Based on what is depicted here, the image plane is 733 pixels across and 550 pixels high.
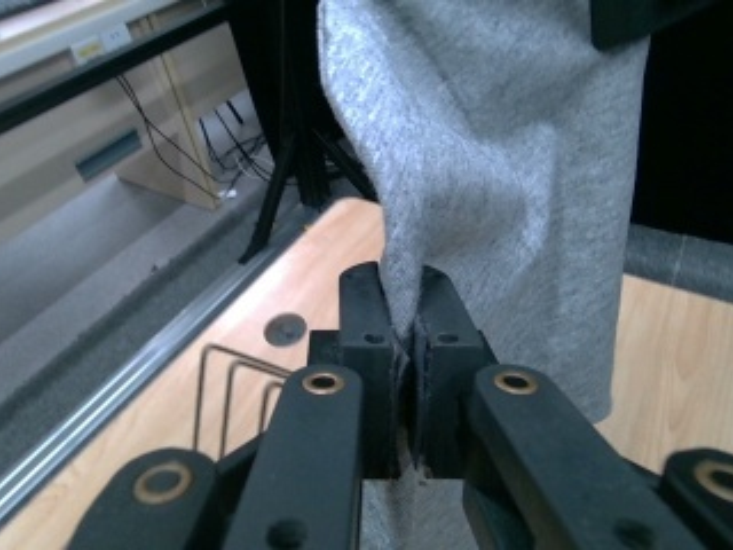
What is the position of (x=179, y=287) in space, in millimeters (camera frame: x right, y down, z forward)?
(-574, 39, 1495)

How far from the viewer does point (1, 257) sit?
167.3 cm

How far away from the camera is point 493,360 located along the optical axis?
0.272ft

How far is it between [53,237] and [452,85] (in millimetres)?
1970

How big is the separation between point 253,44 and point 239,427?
1.23 meters

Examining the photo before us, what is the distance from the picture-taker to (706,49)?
1.06 m

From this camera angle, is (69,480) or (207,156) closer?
(69,480)

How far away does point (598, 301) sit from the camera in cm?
18.8

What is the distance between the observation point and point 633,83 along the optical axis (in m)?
0.17

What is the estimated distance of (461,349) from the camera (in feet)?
0.26

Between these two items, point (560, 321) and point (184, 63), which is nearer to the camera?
point (560, 321)

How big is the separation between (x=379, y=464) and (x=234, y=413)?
1.453 ft

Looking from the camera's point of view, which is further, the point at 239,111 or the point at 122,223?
the point at 239,111

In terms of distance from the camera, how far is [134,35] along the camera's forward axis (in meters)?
1.34

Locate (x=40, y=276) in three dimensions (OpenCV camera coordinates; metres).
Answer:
(-1.083, 0.004, 1.583)

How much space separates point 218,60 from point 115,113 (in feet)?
1.41

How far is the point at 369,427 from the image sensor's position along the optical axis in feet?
0.27

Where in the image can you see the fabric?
(495,173)
